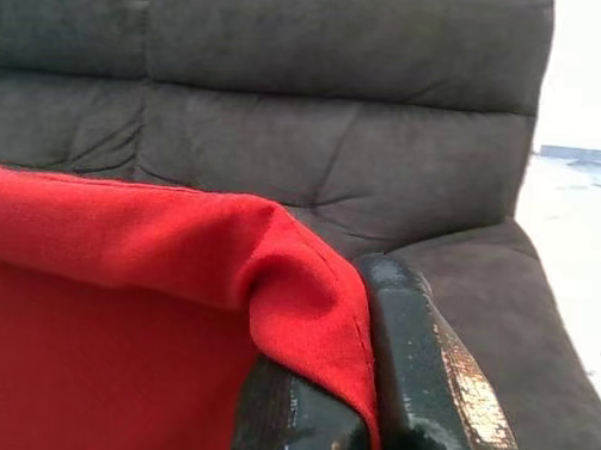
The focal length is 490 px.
Checking: how far is point x=496, y=48 from my camera right now?
(A) 501 mm (B) 205 mm (C) 321 mm (D) 784 mm
Answer: D
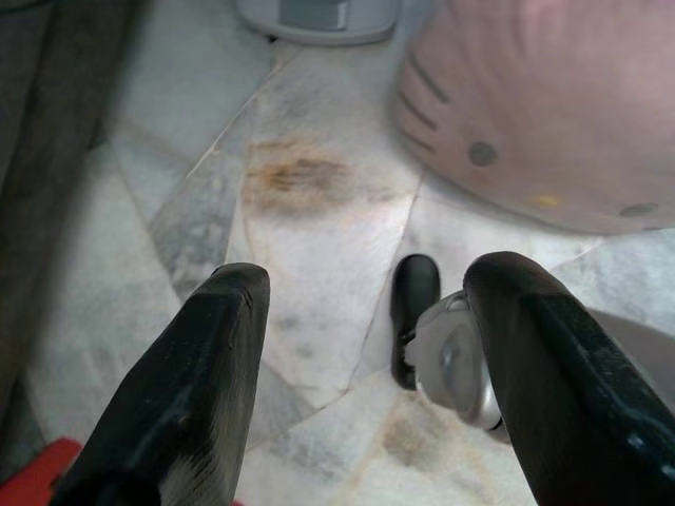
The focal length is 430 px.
Checking: how far is point x=349, y=25 from my camera right now?
(A) 590 mm (B) 119 mm (C) 346 mm (D) 202 mm
Answer: A
